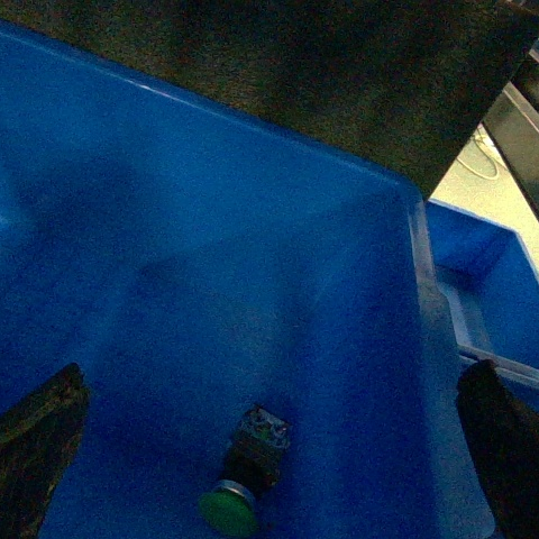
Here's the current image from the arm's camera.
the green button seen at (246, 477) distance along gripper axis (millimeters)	97
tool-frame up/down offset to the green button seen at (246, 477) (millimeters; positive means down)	173
